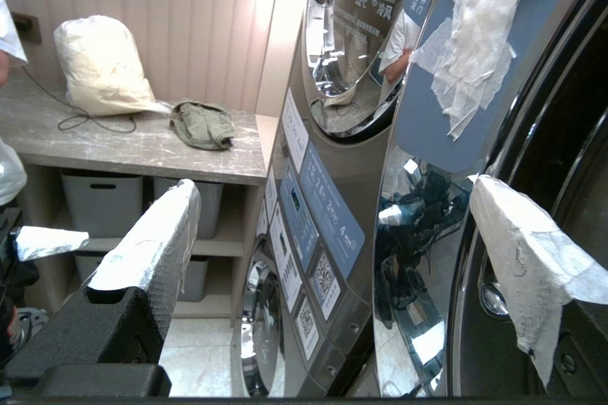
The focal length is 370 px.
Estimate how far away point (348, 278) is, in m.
0.57
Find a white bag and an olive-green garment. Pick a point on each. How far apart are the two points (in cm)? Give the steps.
White bag: at (108, 86), depth ≈ 124.1 cm
Olive-green garment: at (201, 122), depth ≈ 135.9 cm
Offset in the image plane ≈ 29.9 cm
Depth offset = 135.9 - 124.1 = 11.8 cm
Straight-line distance = sqrt(offset in the image plane^2 + depth offset^2) = sqrt(29.9^2 + 11.8^2) = 32.1 cm
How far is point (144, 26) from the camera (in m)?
1.37
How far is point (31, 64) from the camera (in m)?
1.36
